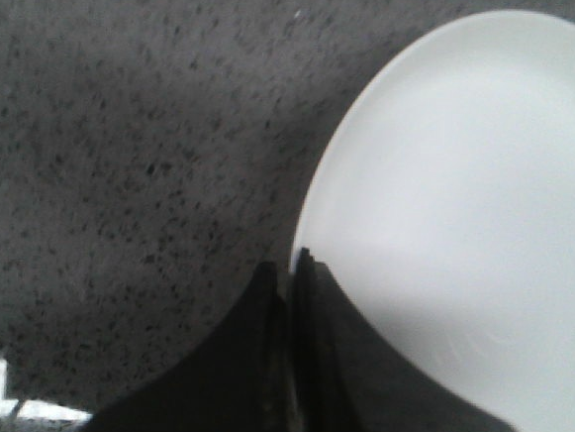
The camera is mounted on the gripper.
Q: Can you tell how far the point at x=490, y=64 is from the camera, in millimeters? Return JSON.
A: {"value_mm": 188}
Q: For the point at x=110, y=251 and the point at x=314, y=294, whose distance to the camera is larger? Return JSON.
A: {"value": "point at x=110, y=251"}
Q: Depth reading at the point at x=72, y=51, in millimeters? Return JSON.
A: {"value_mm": 162}
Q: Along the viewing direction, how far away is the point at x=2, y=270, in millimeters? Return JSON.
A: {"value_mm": 150}
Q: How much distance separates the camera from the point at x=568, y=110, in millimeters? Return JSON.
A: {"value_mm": 198}
